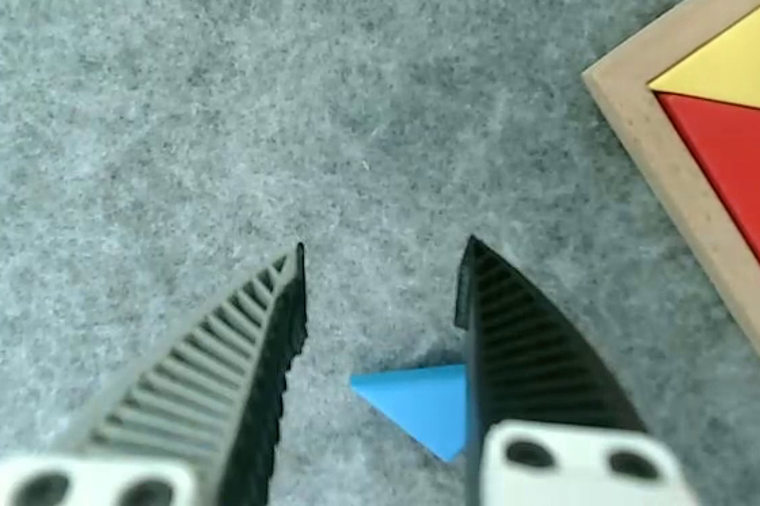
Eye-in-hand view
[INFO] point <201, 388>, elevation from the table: 8 cm
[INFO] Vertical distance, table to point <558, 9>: 0 cm
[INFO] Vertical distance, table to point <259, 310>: 6 cm
